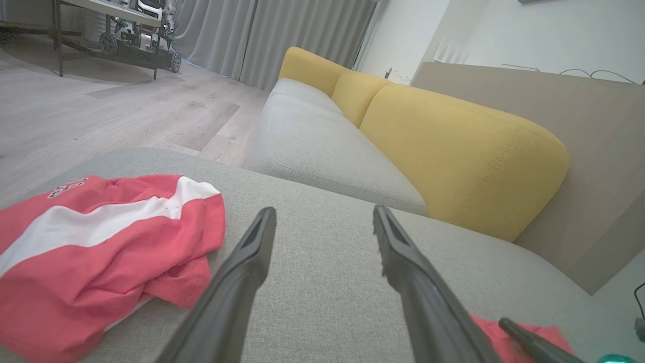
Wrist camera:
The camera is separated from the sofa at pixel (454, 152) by 0.80 meters.
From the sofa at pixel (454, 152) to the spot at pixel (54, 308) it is 0.90 meters.
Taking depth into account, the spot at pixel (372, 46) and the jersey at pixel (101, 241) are 3.34 meters apart.
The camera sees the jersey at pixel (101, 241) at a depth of 0.17 meters.
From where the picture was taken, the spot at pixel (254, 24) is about 3.09 meters away.
